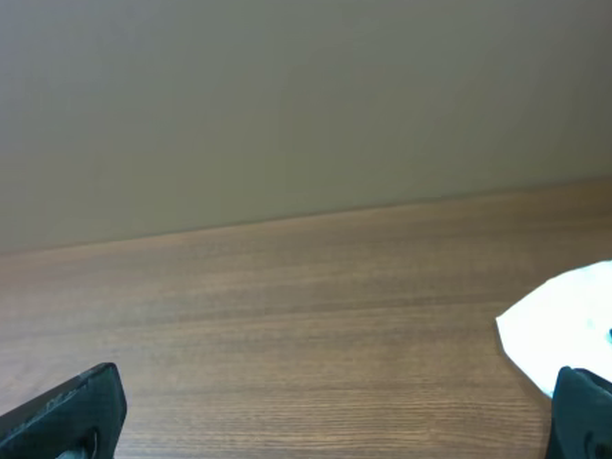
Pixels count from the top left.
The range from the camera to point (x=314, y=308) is 44 centimeters.
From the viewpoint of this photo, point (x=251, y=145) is 62 centimeters away.
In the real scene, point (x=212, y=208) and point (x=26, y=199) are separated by 30 centimeters, point to point.
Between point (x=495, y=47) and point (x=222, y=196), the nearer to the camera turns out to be point (x=495, y=47).
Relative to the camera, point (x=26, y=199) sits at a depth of 74 centimeters.
